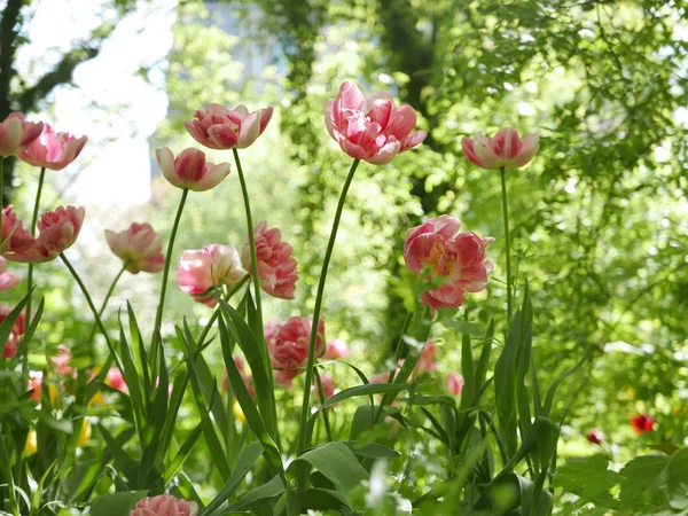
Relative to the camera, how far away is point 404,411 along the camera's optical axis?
2.77ft

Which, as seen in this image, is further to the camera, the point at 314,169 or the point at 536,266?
the point at 314,169

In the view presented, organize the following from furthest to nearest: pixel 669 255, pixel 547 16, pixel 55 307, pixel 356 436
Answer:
pixel 55 307
pixel 669 255
pixel 547 16
pixel 356 436

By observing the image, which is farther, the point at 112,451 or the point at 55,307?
the point at 55,307

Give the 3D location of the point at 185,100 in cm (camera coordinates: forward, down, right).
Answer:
(417, -78, -78)

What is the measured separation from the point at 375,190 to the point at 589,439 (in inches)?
57.5

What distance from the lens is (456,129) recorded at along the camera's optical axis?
2062 mm

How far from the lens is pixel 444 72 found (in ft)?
5.42

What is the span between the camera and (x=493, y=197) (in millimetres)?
1920

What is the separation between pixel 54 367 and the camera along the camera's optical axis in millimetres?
1047

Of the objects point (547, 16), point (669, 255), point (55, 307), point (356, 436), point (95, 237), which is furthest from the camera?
point (95, 237)

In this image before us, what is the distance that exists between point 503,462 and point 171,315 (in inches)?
312

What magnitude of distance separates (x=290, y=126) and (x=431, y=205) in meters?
0.59

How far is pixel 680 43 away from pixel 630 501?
1.02 meters

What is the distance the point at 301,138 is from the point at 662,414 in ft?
5.17

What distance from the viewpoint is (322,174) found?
2781mm

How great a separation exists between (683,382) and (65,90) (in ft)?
5.49

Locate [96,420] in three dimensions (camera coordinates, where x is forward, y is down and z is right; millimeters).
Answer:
(1008, 193, -294)

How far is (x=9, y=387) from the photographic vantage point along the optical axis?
95 centimetres

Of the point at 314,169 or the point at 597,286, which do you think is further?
the point at 314,169

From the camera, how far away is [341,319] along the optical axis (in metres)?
2.84

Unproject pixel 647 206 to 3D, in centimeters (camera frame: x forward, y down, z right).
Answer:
(261, -16, 93)

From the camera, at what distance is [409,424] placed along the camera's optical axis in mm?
747
